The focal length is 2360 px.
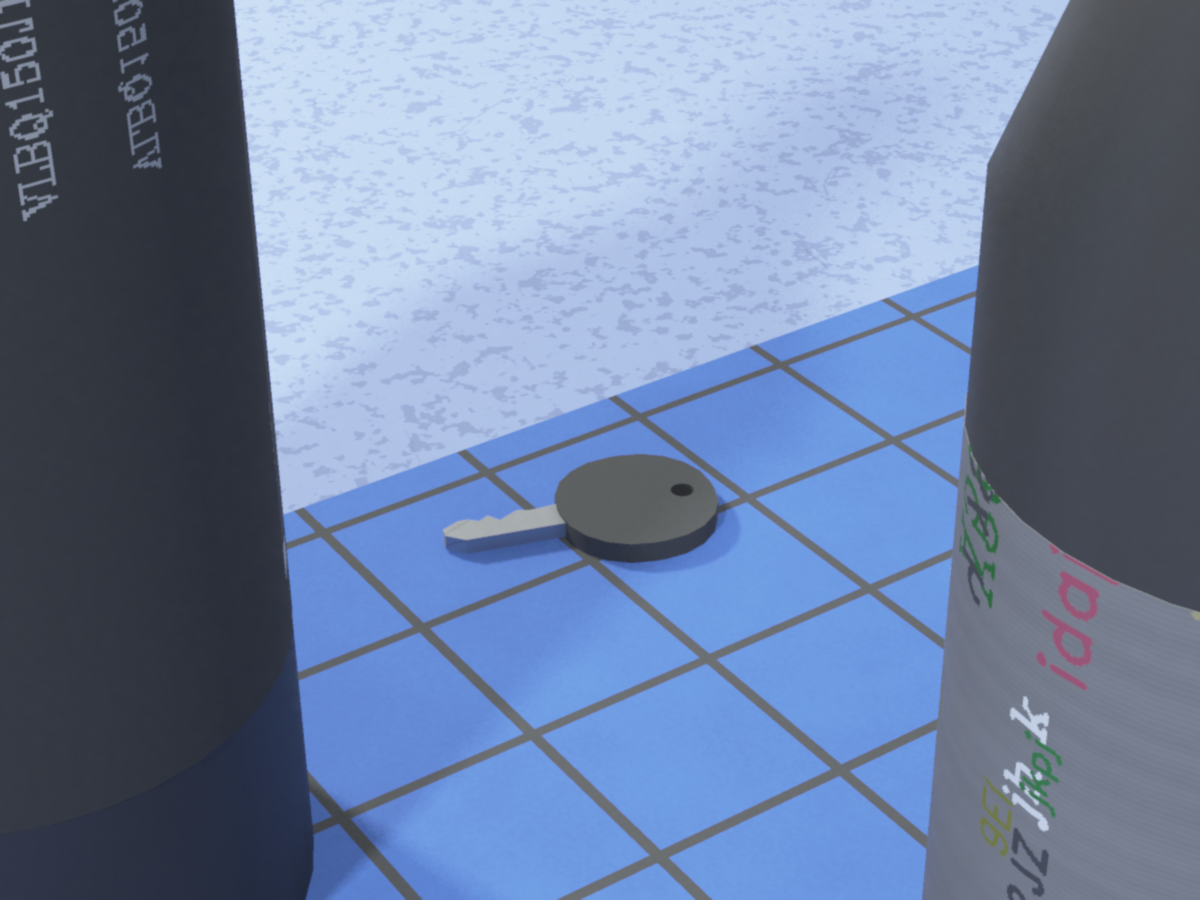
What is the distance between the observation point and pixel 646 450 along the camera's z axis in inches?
16.60

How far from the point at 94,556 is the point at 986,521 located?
0.355 feet

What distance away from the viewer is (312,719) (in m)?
0.36

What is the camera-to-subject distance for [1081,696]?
0.20 m

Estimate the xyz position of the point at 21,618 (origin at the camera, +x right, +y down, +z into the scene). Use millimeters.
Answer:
(-64, 19, 262)

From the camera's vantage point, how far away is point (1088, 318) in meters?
0.18

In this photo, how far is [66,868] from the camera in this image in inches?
11.12

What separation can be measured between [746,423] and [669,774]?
9.9 cm

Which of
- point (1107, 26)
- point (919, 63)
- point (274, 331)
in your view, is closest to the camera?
point (1107, 26)

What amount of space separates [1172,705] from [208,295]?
0.400 feet

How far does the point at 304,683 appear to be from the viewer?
36.5cm

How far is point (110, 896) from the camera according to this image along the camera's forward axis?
0.944 feet

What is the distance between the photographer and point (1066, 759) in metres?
0.20

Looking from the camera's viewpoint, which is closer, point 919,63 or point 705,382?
point 705,382

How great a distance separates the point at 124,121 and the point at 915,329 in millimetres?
241

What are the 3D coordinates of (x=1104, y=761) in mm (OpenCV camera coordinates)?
(42, 26, 199)

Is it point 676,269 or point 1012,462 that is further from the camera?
point 676,269
